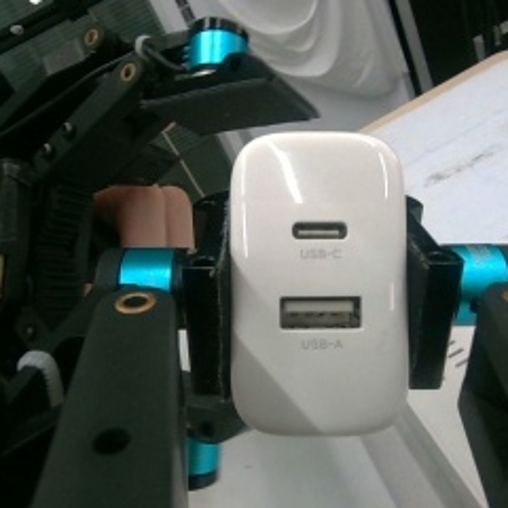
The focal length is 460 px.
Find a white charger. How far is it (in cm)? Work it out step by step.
Position in the image: (318, 225)
Endpoints: (319, 134), (319, 434)
Span in the image = 434 - 134 = 300 px
True span ~ 6.2 cm
Distance = focal length * true span / span in the image = 460 * 6.2 / 300 = 9.5 cm
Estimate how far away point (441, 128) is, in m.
0.49
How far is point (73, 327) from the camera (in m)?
0.08
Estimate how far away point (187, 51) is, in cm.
13.4
